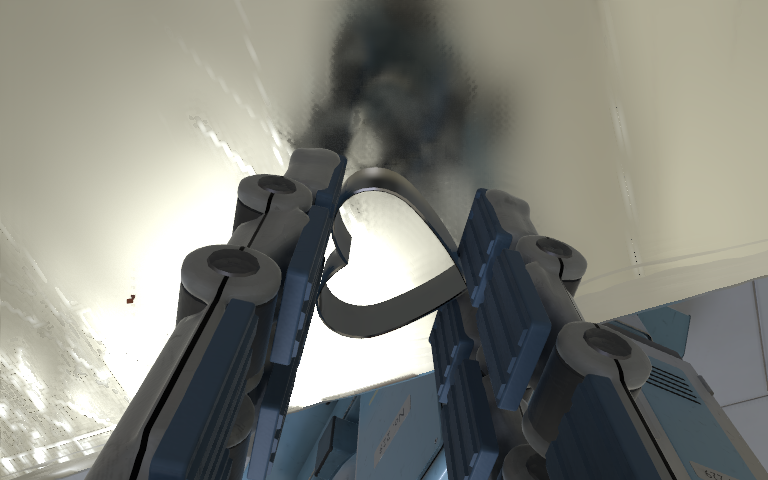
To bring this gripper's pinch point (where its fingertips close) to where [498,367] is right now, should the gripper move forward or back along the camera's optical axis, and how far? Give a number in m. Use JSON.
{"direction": "back", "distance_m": 0.035}

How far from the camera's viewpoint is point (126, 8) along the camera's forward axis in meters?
0.20

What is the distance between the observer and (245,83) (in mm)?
208

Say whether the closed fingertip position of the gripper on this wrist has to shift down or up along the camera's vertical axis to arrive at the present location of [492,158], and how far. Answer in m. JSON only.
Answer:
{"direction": "up", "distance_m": 0.040}

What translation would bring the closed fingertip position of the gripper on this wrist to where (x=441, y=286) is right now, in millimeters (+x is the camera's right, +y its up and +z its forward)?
(14, 0, 20)

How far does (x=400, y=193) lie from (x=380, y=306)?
0.04 metres

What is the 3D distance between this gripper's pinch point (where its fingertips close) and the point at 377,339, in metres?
0.10

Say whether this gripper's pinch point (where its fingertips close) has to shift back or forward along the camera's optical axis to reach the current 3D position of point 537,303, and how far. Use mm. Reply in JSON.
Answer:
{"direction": "back", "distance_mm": 39}

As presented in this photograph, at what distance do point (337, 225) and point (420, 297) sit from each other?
0.03 meters

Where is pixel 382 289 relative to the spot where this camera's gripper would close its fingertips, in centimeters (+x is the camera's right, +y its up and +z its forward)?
(-0.2, -0.7, 9.1)

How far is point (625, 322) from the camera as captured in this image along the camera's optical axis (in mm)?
881

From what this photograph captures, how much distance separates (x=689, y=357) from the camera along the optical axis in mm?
1171

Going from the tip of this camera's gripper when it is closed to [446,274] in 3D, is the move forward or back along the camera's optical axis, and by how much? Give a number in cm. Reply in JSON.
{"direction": "forward", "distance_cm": 2.4}

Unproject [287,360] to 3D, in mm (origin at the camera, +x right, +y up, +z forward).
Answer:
(-16, -21, 108)

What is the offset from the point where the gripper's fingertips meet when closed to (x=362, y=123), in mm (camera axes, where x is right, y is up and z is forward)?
(-9, 51, 63)

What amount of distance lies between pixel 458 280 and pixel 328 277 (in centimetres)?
3.4

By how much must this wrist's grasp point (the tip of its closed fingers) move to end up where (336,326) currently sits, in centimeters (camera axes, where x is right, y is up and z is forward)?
(-1.4, -1.1, 1.8)

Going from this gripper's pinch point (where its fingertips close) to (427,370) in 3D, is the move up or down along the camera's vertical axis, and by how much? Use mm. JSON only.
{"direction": "down", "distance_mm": 41}

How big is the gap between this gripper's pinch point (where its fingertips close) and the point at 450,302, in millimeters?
21

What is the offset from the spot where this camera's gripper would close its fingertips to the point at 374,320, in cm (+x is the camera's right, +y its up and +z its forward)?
(-0.4, -1.0, 2.3)
